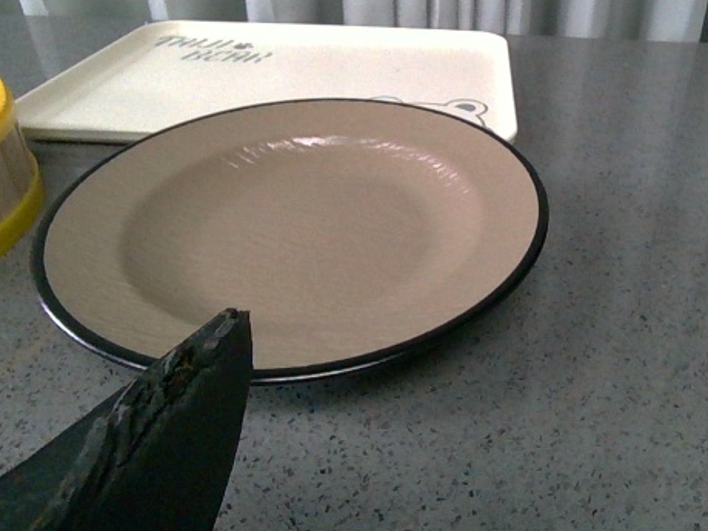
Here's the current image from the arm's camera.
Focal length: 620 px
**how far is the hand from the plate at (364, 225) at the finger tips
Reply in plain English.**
Estimated at 22.2 cm.

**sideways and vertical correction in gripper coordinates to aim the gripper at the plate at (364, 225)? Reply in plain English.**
The gripper should go 4.7 cm to the left and 10.5 cm down.

